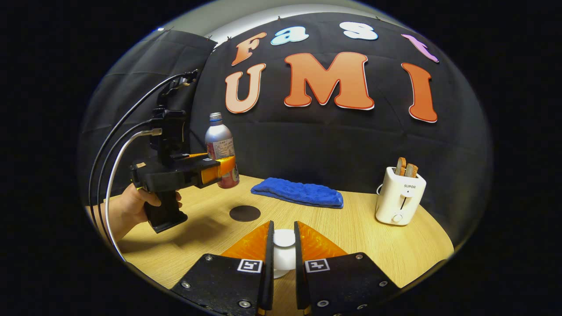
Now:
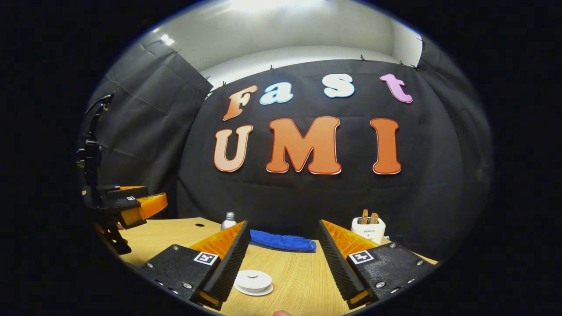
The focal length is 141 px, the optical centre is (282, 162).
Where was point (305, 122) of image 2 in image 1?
[327, 56]
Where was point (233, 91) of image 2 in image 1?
[240, 41]
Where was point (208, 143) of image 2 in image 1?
[218, 90]
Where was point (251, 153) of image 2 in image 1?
[266, 90]
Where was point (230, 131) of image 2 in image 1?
[240, 73]
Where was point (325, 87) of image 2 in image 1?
[344, 30]
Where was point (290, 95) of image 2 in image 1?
[306, 35]
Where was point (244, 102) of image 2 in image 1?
[253, 47]
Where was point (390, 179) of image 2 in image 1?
[426, 127]
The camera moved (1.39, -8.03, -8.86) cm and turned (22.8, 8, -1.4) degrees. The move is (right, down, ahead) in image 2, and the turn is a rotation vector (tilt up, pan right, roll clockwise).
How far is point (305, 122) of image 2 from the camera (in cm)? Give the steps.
Match in image 1: (327, 56)
Lens distortion: too large to triangulate
Estimated depth ≈ 70.7 cm
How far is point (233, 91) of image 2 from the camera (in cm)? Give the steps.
Match in image 1: (240, 41)
Lens distortion: too large to triangulate
Estimated depth ≈ 116.2 cm
